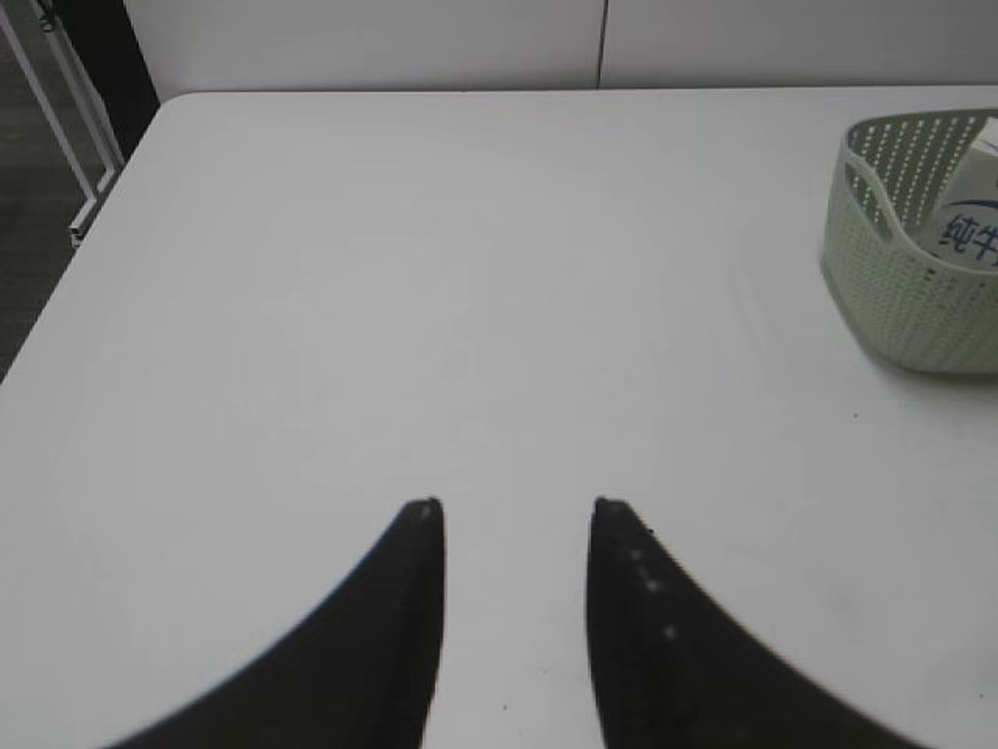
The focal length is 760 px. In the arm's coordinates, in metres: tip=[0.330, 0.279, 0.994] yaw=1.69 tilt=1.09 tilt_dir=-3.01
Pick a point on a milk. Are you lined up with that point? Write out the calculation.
Milk: at (976, 212)
Spot straight below the gripper: below the image
Error right in the image: about 0.250 m
Error up in the image: about 0.284 m
Image right, in the arm's axes = (cos(yaw), sin(yaw)) = (cos(1.69), sin(1.69)) = (-0.119, 0.993)
Image up, in the arm's axes = (-sin(yaw), cos(yaw)) = (-0.993, -0.119)
Move = error right * image right + error up * image up = 0.250 * (-0.119, 0.993) + 0.284 * (-0.993, -0.119) = (-0.312, 0.214) m
Goal = tip + move = (0.330, 0.279) + (-0.312, 0.214) = (0.018, 0.493) m
Distance to move = sqrt((-0.312)^2 + 0.214^2) = 0.378 m
Lined up (within 0.02 m)? 0.378 >= 0.02, so no
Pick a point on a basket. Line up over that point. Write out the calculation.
Basket: at (906, 266)
Spot straight below the gripper: below the image
Error right in the image: about 0.188 m
Error up in the image: about 0.227 m
Image right, in the arm's axes = (cos(yaw), sin(yaw)) = (cos(1.69), sin(1.69)) = (-0.119, 0.993)
Image up, in the arm's axes = (-sin(yaw), cos(yaw)) = (-0.993, -0.119)
Move = error right * image right + error up * image up = 0.188 * (-0.119, 0.993) + 0.227 * (-0.993, -0.119) = (-0.248, 0.160) m
Goal = tip + move = (0.330, 0.279) + (-0.248, 0.160) = (0.082, 0.439) m
Distance to move = sqrt((-0.248)^2 + 0.160^2) = 0.295 m
Already lined up (within 0.02 m)? 0.295 >= 0.02, so no
